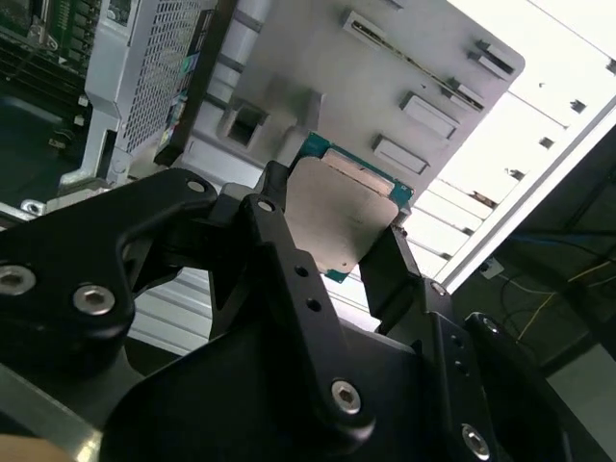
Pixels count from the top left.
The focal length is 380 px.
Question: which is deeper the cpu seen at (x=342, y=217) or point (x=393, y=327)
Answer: The cpu seen at (x=342, y=217).

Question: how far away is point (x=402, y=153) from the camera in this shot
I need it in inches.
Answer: Approx. 14.6 inches.

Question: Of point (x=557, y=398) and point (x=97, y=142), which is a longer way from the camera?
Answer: Point (x=97, y=142).

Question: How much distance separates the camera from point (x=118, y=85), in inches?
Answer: Approx. 7.9 inches.

